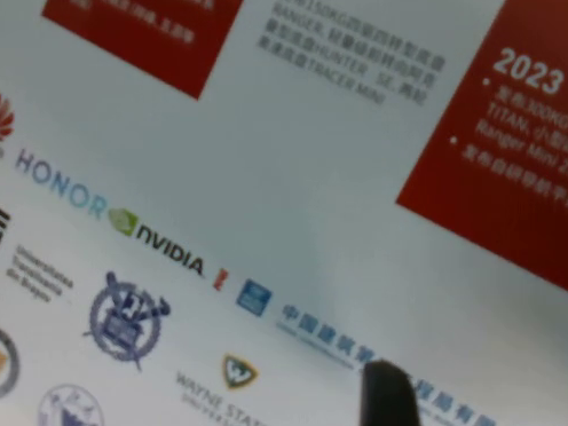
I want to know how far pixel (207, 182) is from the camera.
The camera is 16.0 centimetres from pixel (207, 182).
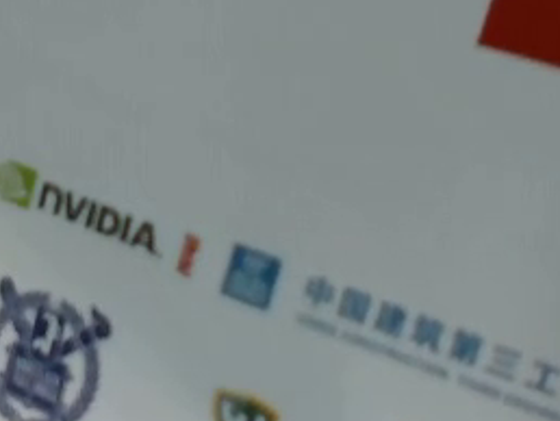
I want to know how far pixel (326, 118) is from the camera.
The camera is 13.3 centimetres from pixel (326, 118).
